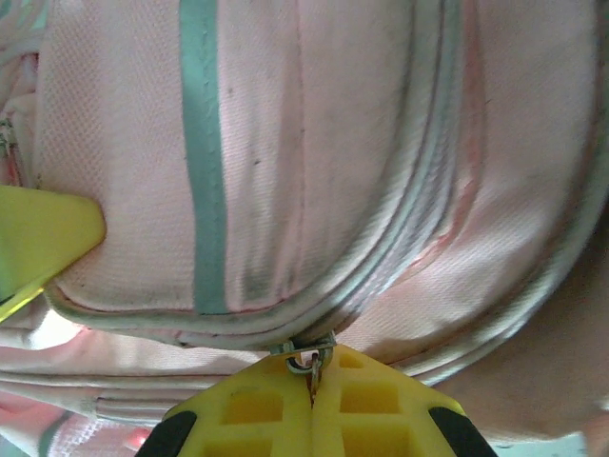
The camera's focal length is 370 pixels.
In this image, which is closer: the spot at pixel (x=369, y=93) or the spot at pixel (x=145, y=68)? spot at pixel (x=369, y=93)
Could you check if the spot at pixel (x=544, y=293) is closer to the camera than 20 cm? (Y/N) Y.
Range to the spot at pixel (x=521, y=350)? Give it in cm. 10.1
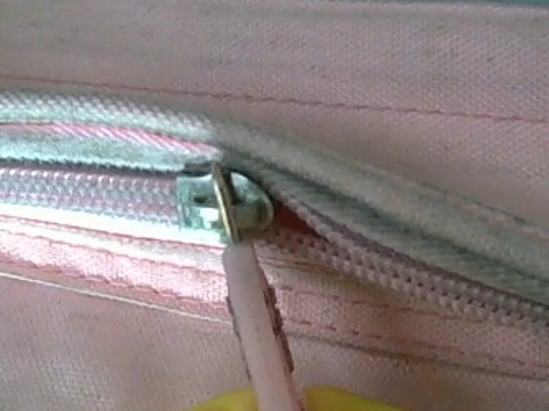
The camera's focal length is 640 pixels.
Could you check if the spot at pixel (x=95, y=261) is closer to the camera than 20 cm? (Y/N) Y.
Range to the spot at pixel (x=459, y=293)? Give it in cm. 8.3
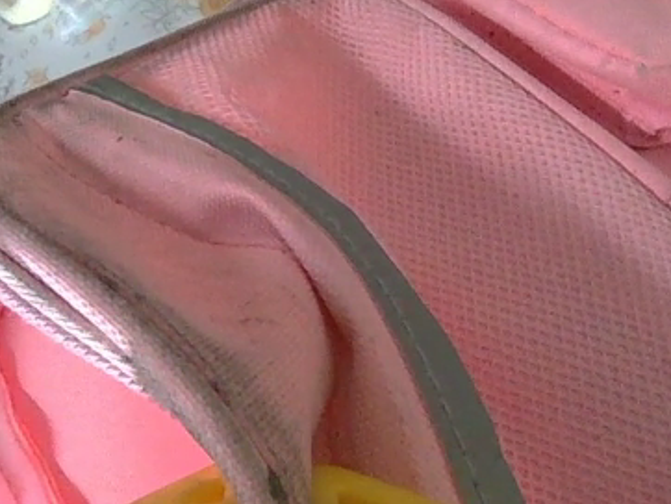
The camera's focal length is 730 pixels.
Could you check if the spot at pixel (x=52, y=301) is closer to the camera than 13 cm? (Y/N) Y.
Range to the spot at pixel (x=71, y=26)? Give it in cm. 42.9
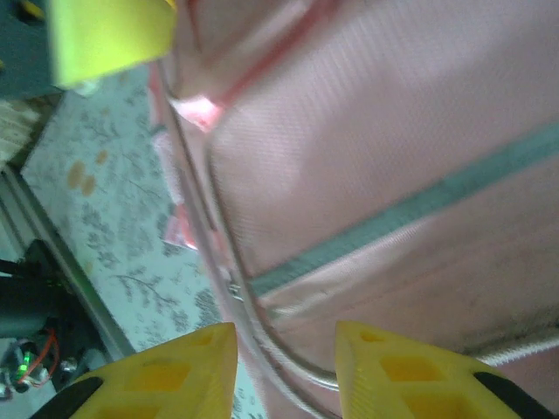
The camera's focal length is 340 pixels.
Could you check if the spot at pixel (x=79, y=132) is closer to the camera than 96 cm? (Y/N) Y.
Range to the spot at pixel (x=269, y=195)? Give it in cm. 15.6
